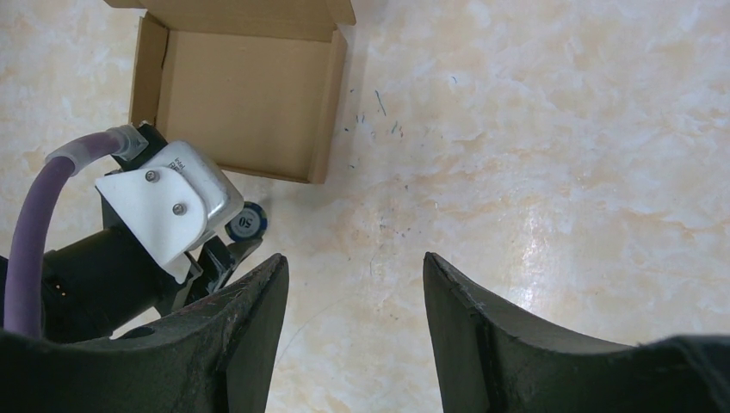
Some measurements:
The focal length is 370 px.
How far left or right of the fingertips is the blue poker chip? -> Left 10 cm.
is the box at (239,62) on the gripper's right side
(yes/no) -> No.
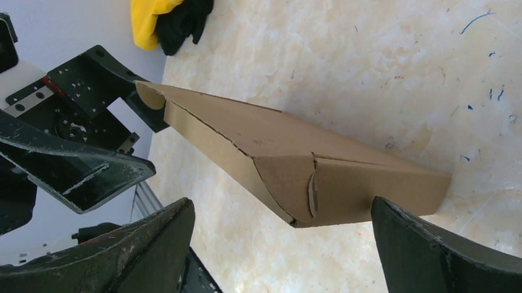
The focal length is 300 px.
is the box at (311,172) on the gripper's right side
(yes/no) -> Yes.
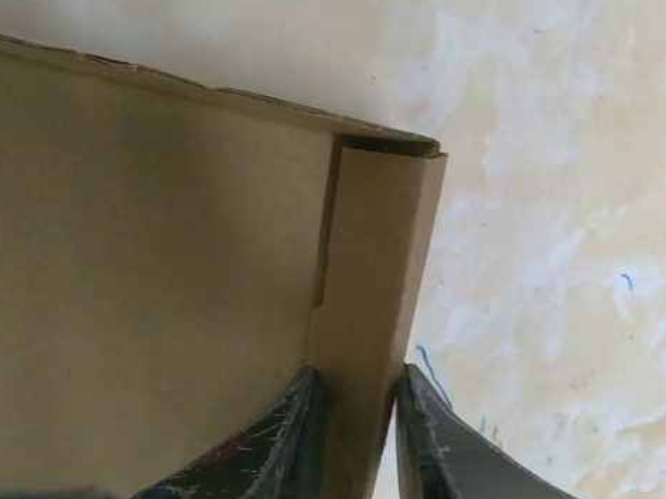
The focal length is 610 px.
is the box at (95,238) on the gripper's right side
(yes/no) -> No.
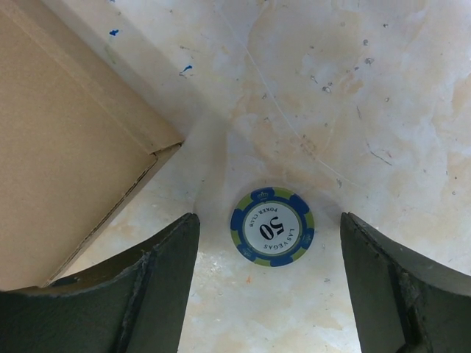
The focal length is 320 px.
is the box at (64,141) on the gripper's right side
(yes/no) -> No.
